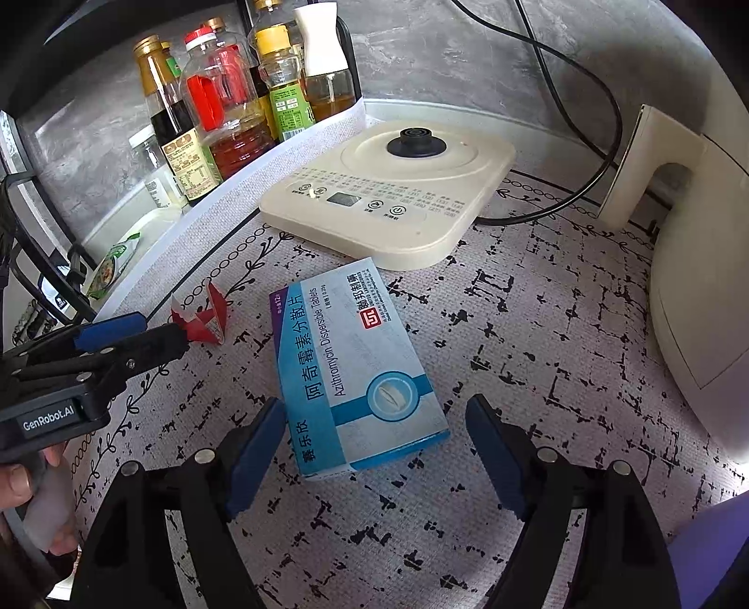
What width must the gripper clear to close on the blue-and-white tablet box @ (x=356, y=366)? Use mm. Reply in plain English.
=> Approximately 63 millimetres.
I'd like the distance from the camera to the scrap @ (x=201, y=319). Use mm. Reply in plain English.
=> Its depth is about 183 millimetres.
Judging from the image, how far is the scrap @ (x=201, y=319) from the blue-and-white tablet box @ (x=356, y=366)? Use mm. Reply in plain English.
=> They're about 132 millimetres apart.
